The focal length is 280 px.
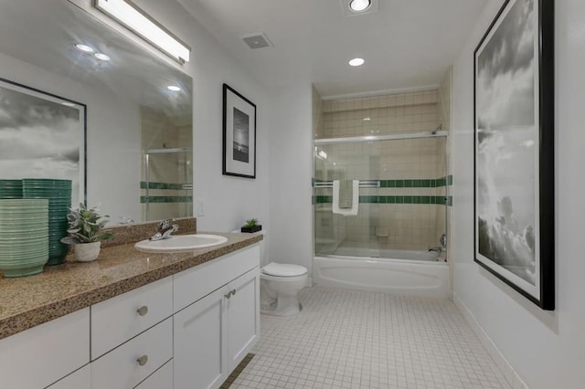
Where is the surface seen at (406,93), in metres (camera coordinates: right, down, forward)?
(1.42, -1.26, 3.55)

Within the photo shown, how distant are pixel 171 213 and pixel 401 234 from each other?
272cm

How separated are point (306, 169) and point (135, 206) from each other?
203 cm

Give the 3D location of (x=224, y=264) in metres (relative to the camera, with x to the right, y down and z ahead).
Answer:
(-0.35, 0.36, 1.46)

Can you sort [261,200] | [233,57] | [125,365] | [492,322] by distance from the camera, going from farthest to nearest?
[261,200]
[233,57]
[492,322]
[125,365]

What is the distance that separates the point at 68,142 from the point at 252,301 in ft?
4.20

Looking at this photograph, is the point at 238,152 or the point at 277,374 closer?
the point at 277,374

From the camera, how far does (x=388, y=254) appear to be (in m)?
3.42

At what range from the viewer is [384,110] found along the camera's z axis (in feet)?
12.2

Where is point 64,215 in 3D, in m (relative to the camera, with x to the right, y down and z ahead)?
(-0.89, 0.08, 1.11)

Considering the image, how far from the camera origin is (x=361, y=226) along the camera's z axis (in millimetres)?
3506

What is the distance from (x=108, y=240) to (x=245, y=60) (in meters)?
2.04

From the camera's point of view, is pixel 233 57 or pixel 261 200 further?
pixel 261 200

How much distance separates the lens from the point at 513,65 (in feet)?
4.88

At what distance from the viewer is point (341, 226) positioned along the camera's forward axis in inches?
139

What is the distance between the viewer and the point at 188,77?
2006 millimetres

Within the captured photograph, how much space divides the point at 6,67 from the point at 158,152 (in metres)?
0.78

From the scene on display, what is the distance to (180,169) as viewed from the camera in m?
1.93

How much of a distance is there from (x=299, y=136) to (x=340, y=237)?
4.40 ft

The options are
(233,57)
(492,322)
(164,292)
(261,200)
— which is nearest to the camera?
(164,292)

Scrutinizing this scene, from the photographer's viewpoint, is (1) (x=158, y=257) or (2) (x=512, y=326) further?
(2) (x=512, y=326)

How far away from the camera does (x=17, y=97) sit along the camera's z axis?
41.6 inches

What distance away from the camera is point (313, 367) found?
5.70ft
